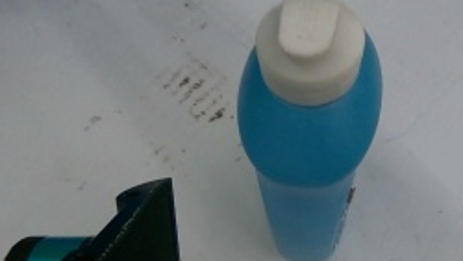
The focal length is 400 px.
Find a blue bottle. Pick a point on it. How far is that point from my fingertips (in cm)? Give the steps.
Where the fingertips would meet: at (312, 200), depth ~ 11.2 cm
Blue bottle: at (310, 97), depth ~ 12.3 cm
Ahead = object depth - fingertip depth = 12.3 - 11.2 = 1.1 cm
Right of the fingertips ~ 0.0 cm
Down from the fingertips ~ -3.1 cm
Straight-line distance = sqrt(ahead**2 + right**2 + down**2) = sqrt(1.1**2 + 0.0**2 + (-3.1)**2) = 3.3 cm
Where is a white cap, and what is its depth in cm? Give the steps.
Location: (310, 32)
Edges: (256, 50), (362, 50)
Size in pixels = 362 - 256 = 106 px
Physical size ~ 3.1 cm
Depth = focal length * physical size / size in pixels = 400 * 3.1 / 106 = 11.7 cm
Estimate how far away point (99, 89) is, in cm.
34.5
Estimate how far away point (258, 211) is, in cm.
29.7
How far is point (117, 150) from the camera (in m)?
0.322
